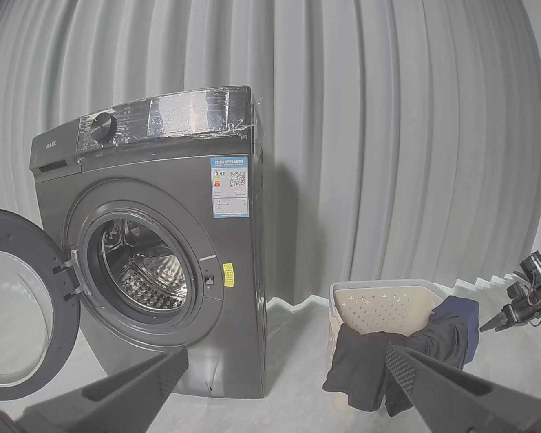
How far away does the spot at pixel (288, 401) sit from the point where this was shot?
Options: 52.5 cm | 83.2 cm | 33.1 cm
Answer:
52.5 cm
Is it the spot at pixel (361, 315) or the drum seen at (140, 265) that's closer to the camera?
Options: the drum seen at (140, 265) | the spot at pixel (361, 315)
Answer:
the spot at pixel (361, 315)
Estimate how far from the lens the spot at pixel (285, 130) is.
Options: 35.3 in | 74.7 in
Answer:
35.3 in
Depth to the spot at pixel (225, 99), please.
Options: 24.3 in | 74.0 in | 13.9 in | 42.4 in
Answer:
13.9 in
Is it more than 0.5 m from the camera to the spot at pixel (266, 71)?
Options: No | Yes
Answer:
Yes
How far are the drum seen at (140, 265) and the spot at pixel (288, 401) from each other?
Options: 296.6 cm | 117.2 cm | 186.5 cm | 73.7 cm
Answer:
73.7 cm
